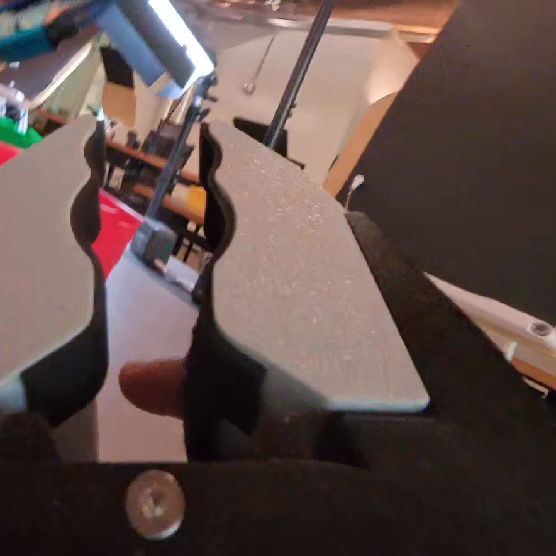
Along the camera's viewing axis, pixel (217,280) is 82mm out.
Relative to the camera, pixel (168,180) sits at a depth of 1077mm.
The z-distance from the camera to pixel (9,95) is 1079mm.
In this image, the depth of pixel (472,345) is roughly 83mm.
